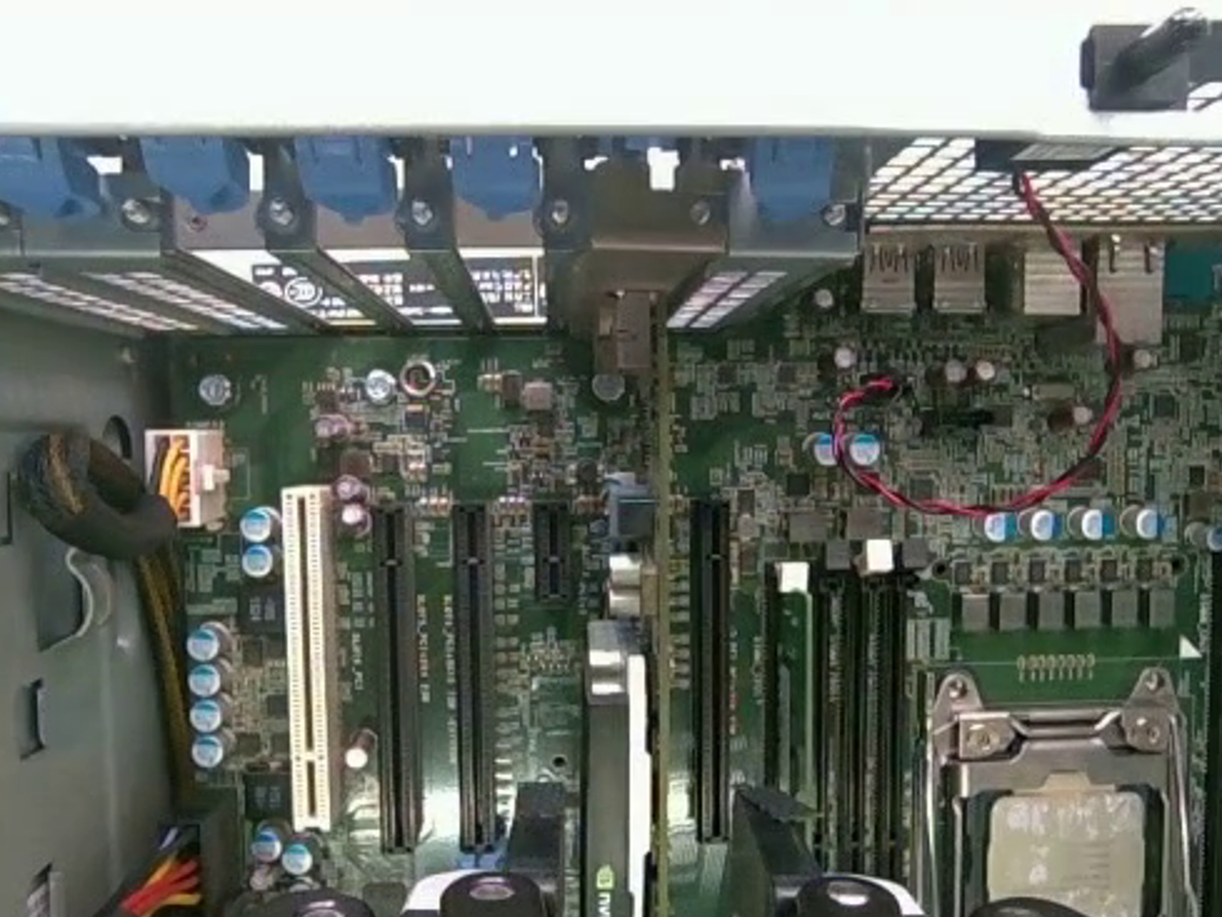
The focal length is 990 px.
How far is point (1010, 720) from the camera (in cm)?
26.2
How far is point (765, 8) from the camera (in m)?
0.104
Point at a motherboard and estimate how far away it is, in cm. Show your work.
Location: (468, 525)
Endpoints: (192, 717), (1217, 643)
Size in pixels = √((1217 − 192)² + (717 − 643)²) = 1028 px
Physical size ≈ 27.3 cm
Distance = focal length × physical size ÷ size in pixels = 990 × 27.3 ÷ 1028 = 26.3 cm
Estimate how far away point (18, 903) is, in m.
0.189
